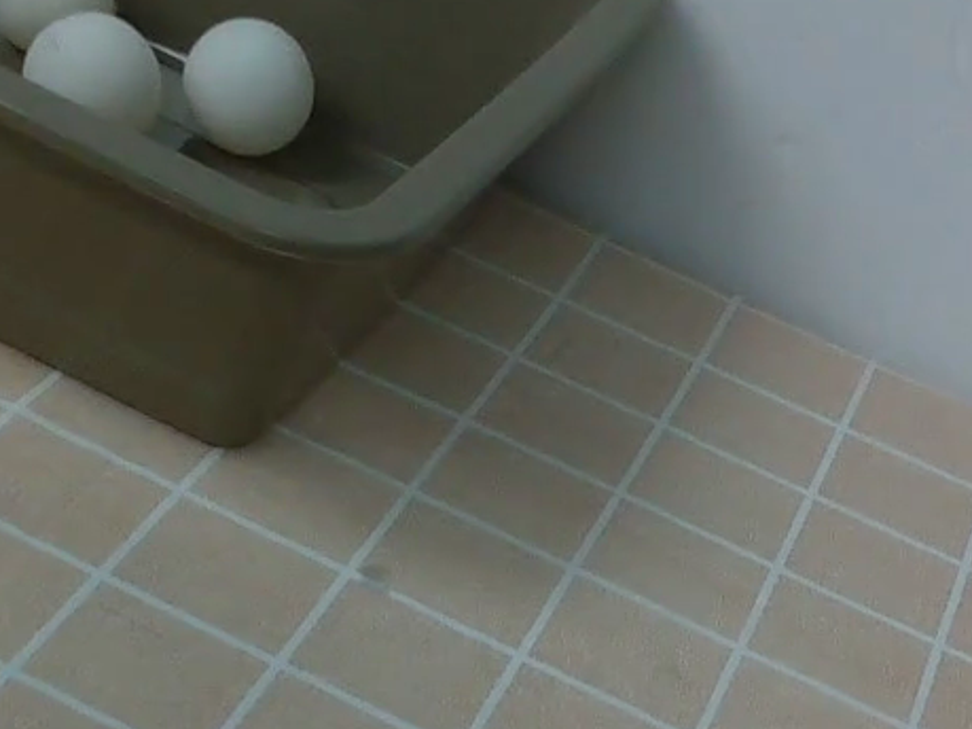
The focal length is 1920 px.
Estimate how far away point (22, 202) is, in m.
0.457
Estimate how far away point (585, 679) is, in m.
0.473
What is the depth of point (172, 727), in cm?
42.8
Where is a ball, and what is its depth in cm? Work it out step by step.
Location: (248, 68)
Edge pixels: (218, 23), (280, 146)
Size in pixels = √((280 − 218)² + (146 − 23)²) = 138 px
Physical size ≈ 4.0 cm
Distance = focal length × physical size ÷ size in pixels = 1920 × 4.0 ÷ 138 = 55.7 cm
